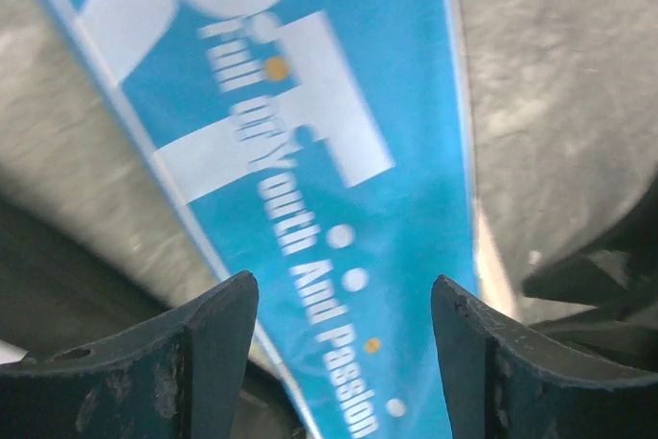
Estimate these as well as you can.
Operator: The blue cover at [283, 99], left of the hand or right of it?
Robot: For the blue cover at [283, 99], it's left.
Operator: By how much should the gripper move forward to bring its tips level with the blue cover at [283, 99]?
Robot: Roughly 3.5 inches ahead of the tips.
